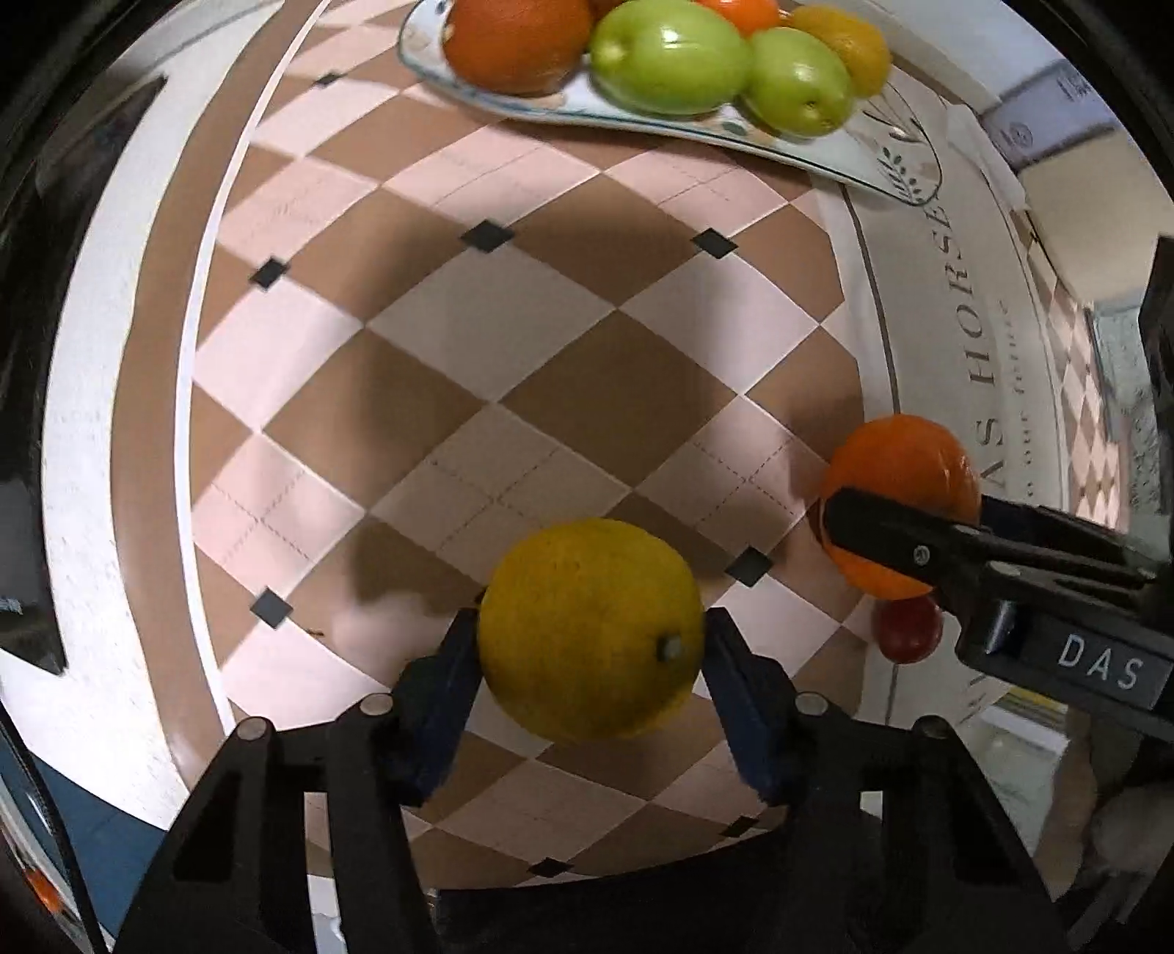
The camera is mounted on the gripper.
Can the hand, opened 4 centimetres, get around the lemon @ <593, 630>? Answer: No
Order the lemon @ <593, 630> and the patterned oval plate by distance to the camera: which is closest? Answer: lemon
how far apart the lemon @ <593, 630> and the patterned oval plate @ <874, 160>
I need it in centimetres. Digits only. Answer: 26.3
